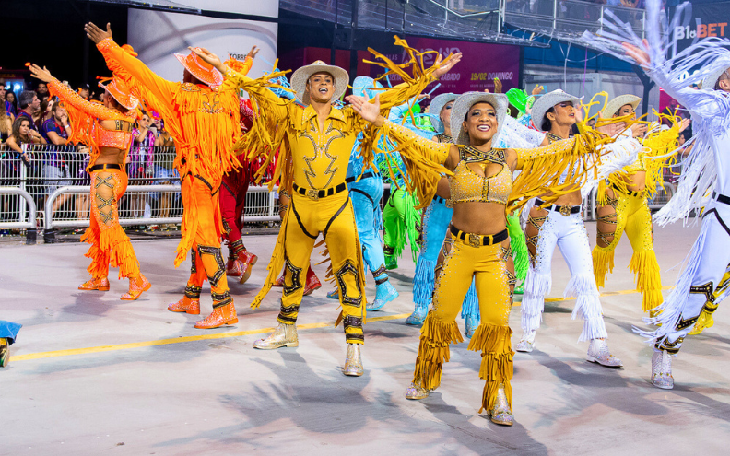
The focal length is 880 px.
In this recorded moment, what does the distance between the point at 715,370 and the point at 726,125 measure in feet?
6.35

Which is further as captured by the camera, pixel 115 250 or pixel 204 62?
pixel 115 250

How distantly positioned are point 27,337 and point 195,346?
49.4 inches

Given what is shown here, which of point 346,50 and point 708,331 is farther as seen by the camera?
point 346,50

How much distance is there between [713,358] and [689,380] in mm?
814

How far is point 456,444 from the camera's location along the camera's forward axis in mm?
4607

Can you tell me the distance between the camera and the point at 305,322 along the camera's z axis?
7.41m

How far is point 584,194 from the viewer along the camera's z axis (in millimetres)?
5961

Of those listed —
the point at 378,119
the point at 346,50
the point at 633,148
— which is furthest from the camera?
the point at 346,50

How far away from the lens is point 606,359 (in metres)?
6.46

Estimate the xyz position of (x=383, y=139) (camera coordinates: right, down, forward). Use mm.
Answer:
(123, -592, 5885)

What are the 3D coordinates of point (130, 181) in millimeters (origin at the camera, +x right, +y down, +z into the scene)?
(-3114, -611, 11494)

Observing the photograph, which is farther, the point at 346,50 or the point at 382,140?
the point at 346,50

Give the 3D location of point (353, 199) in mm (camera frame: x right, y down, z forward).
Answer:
(-107, -255, 7825)

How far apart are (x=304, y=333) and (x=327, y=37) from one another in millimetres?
14015

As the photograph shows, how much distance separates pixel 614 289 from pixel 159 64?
1007cm

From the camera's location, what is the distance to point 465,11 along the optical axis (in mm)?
20899

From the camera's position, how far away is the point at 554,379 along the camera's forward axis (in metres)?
6.05

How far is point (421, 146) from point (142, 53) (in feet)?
41.4

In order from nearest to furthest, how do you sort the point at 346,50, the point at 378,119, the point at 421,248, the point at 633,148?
the point at 378,119 → the point at 633,148 → the point at 421,248 → the point at 346,50

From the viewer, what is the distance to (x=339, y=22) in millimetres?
18589

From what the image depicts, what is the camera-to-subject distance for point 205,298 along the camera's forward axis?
8.19m

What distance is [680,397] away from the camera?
578 centimetres
